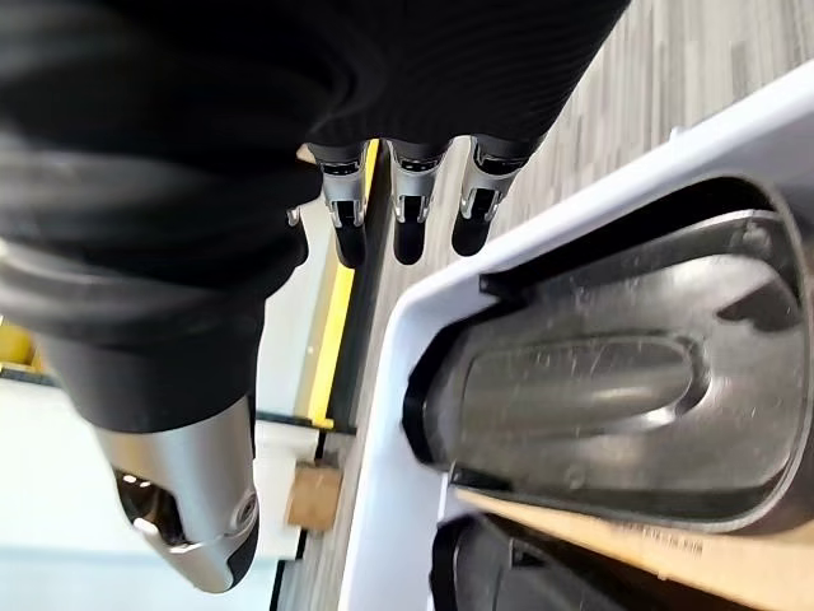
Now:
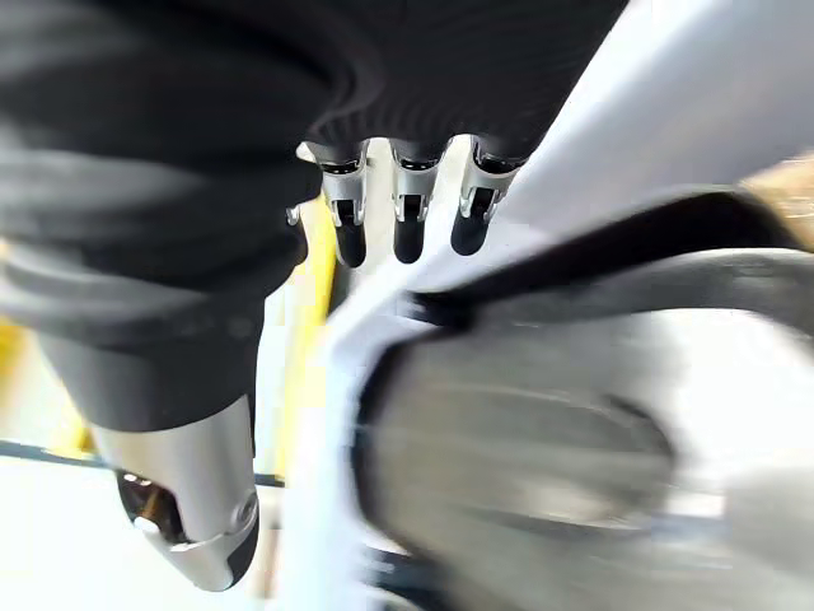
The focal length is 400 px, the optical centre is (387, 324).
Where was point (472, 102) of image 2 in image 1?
on the gripper
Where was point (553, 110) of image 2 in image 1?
on the gripper
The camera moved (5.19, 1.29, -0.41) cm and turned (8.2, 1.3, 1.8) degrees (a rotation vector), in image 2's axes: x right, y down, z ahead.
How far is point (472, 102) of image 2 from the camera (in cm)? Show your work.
Same point in image 1: it moves with the camera, so can't triangulate
Depth by eye ≈ 7.3 cm
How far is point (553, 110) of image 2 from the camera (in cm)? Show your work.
Same point in image 1: it moves with the camera, so can't triangulate
Depth by eye ≈ 8.2 cm
